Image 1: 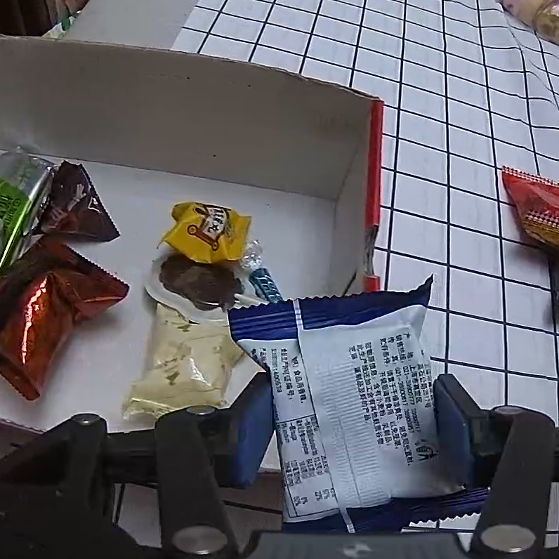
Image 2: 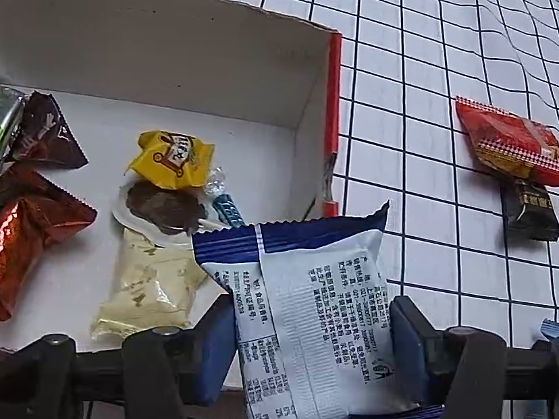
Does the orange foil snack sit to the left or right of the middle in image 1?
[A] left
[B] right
B

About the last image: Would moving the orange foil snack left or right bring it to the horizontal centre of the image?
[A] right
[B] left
B

